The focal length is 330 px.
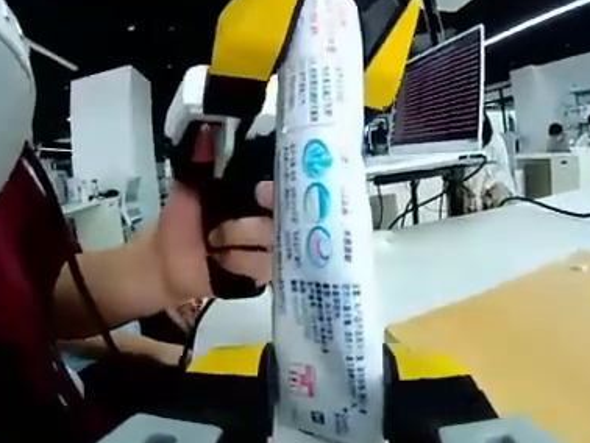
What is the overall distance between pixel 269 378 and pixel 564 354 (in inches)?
5.71

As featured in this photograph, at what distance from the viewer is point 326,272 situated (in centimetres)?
8.9

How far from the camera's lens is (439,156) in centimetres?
50.4

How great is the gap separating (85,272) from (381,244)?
0.39 m

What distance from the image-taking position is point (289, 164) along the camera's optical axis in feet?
0.31

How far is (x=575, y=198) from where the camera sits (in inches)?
22.60

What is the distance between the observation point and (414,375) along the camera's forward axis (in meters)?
0.08

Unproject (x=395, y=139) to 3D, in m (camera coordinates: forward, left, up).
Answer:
(0.803, -0.258, 0.211)

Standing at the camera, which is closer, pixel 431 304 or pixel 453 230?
pixel 431 304

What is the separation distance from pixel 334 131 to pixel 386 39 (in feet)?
0.14

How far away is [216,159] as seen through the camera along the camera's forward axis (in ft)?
0.50

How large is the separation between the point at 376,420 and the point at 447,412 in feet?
0.08

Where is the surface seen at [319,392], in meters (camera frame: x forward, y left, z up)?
(0.089, -0.006, -0.051)

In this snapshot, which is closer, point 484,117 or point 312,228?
point 312,228

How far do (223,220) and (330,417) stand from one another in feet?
0.42

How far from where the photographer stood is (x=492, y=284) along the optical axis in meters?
0.27

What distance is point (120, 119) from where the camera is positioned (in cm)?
351.6

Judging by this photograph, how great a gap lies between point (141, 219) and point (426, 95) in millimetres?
3832

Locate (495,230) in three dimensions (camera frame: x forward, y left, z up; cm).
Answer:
(45.6, -31.8, -1.7)

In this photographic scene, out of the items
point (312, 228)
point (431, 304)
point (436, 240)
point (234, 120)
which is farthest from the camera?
point (436, 240)

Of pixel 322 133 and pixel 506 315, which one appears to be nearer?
pixel 322 133

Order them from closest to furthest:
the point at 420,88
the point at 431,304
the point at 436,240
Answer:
the point at 431,304, the point at 436,240, the point at 420,88

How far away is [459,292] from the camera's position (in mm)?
275
